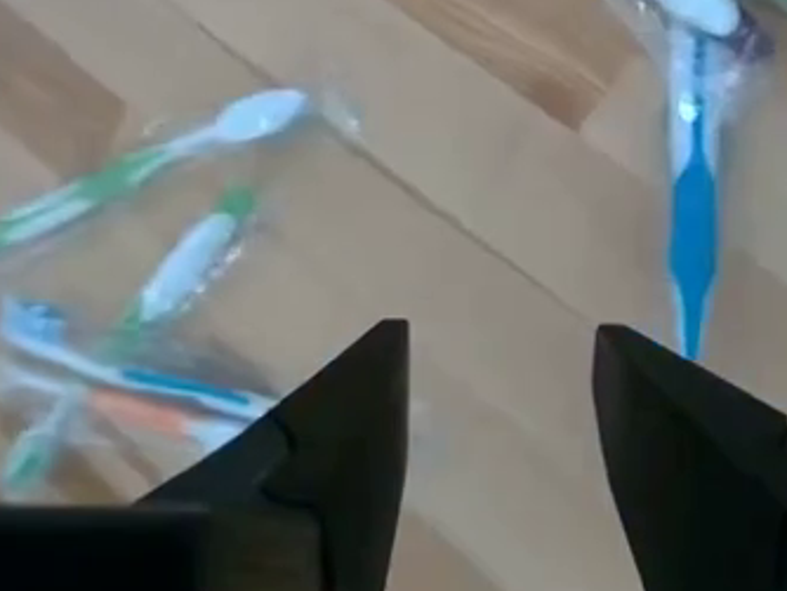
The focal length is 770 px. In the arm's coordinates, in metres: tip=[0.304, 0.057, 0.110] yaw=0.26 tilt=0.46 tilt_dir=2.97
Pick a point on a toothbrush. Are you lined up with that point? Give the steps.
Toothbrush: at (267, 111)
Spot straight below the gripper: (644, 222)
Error right in the image ~ -0.126 m
Error up in the image ~ 0.029 m
Image right, in the arm's axes = (cos(yaw), sin(yaw)) = (cos(0.26), sin(0.26)) = (0.966, 0.257)
Image up, in the arm's axes = (-sin(yaw), cos(yaw)) = (-0.257, 0.966)
Move = error right * image right + error up * image up = -0.126 * (0.966, 0.257) + 0.029 * (-0.257, 0.966) = (-0.129, -0.004) m
Goal = tip + move = (0.304, 0.057) + (-0.129, -0.004) = (0.175, 0.053) m
Length of the move = sqrt((-0.129)**2 + (-0.004)**2) = 0.129 m
Lined up (within 0.02 m)? 0.129 >= 0.02, so no
